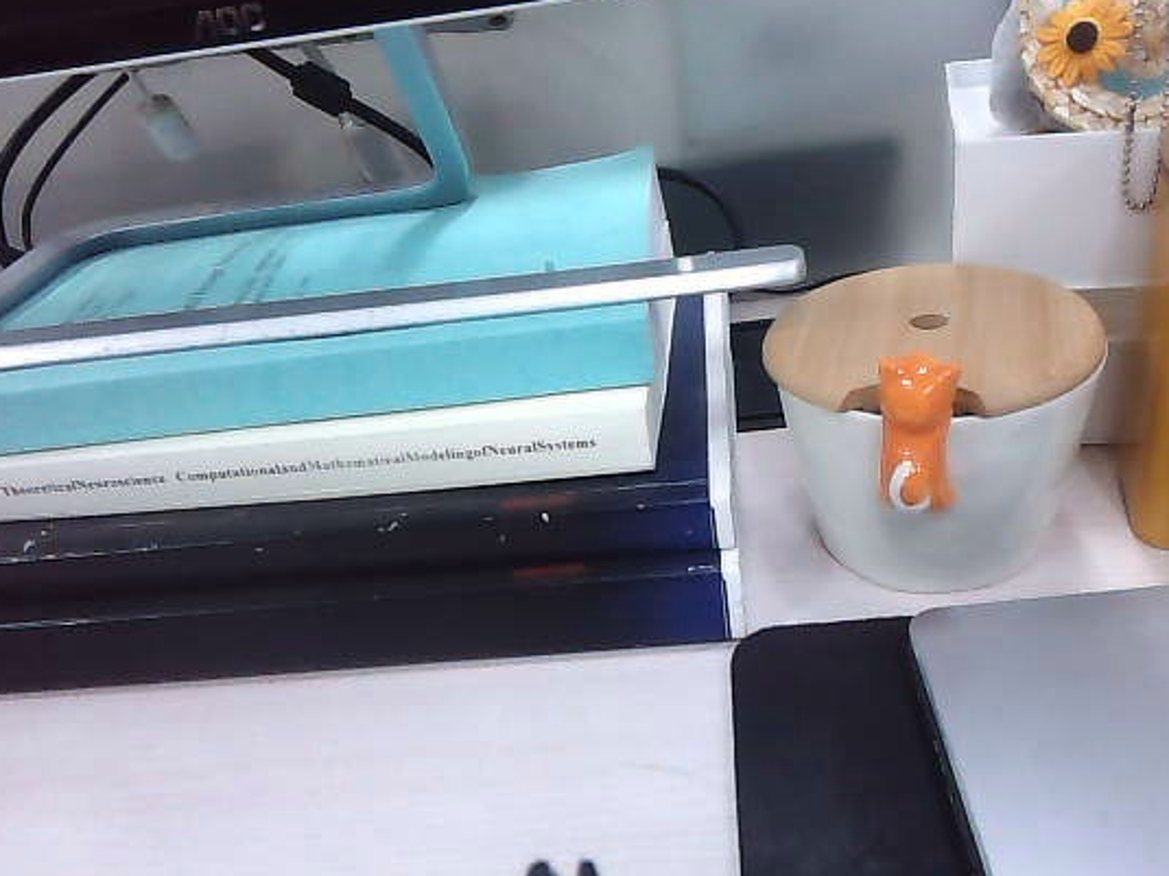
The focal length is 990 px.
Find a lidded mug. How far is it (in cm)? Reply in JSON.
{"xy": [936, 422], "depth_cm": 27.2}
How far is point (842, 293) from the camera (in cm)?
34.5
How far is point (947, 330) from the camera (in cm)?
31.6
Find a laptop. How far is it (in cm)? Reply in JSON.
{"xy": [1159, 783], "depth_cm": 23.7}
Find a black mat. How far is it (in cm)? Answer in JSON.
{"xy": [840, 824], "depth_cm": 26.0}
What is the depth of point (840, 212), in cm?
52.7
